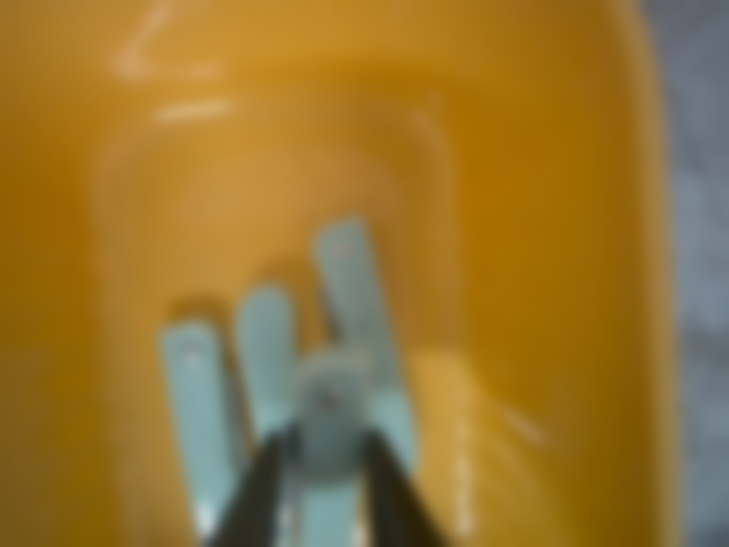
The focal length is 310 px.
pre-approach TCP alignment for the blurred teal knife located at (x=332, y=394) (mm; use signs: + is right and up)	1, 25
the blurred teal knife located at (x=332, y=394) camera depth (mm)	81
